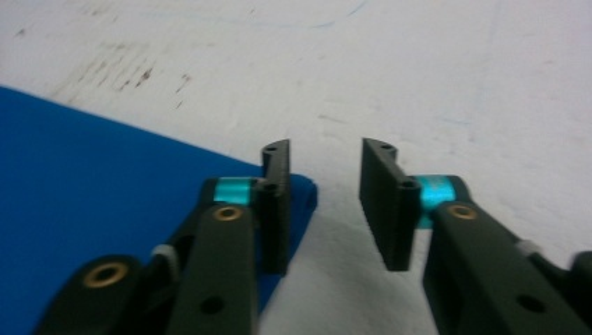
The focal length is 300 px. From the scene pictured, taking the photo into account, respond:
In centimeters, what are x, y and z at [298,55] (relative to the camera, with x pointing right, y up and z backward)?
(0.1, 6.4, -17.5)

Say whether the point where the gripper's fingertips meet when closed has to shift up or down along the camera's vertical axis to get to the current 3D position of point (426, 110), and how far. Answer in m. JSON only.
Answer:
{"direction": "up", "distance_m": 0.032}

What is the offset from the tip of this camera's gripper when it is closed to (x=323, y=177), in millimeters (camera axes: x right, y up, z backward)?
(3, 2, -18)

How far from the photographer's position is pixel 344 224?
118 millimetres

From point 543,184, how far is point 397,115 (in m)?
0.061

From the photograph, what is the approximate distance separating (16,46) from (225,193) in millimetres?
301

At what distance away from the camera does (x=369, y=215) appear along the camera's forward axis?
0.320 feet

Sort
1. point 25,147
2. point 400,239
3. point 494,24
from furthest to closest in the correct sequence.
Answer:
point 25,147
point 494,24
point 400,239

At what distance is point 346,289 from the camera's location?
10.5 cm

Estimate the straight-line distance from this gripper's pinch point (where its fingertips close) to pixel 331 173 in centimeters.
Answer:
2.0

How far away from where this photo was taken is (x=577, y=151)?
113mm

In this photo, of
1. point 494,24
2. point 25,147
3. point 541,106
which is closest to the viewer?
point 541,106

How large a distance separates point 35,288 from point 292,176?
0.120 m

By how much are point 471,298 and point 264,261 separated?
50 mm

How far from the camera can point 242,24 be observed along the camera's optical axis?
203mm

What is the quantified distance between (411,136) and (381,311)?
0.073m

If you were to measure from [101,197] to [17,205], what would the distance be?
51mm

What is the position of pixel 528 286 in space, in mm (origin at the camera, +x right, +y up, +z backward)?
(38, -20, -49)

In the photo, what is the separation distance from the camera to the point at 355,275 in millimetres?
107

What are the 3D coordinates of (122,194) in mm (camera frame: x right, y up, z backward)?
(-84, -13, -146)

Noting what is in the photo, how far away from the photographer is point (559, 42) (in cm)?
14.1

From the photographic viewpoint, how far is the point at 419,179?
0.082 m

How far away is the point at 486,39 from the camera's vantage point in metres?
0.151

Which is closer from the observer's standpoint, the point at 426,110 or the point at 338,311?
the point at 338,311

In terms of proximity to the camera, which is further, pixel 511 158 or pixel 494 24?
pixel 494 24

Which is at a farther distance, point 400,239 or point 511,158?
point 511,158

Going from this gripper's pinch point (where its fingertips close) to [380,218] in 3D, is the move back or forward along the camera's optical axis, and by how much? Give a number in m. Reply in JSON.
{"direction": "back", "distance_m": 0.026}
